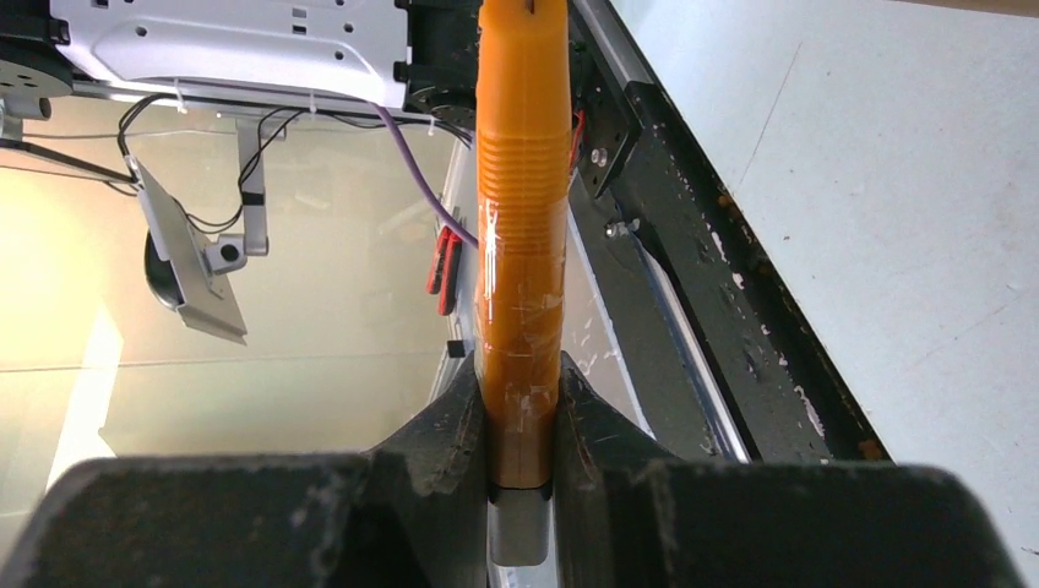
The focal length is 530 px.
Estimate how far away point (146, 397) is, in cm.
151.0
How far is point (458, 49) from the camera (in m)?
0.36
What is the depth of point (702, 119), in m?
0.30
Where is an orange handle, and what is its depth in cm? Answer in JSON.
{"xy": [525, 66], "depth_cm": 8.3}
